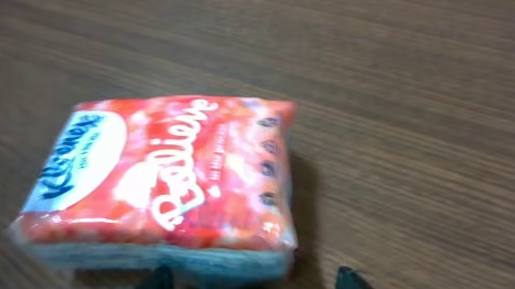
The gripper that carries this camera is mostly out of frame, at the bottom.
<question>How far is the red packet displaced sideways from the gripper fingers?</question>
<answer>Roughly 22 millimetres left for the red packet.</answer>
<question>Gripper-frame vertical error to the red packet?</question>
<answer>28 millimetres up in the tool frame.</answer>
